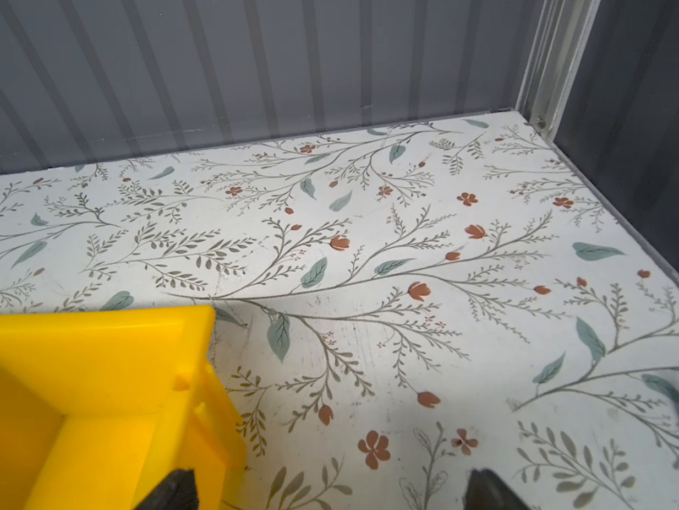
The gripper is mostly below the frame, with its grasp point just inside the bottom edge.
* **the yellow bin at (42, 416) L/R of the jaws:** left
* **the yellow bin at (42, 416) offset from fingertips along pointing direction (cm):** 8
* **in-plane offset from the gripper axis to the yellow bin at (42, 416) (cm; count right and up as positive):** [-16, -6]
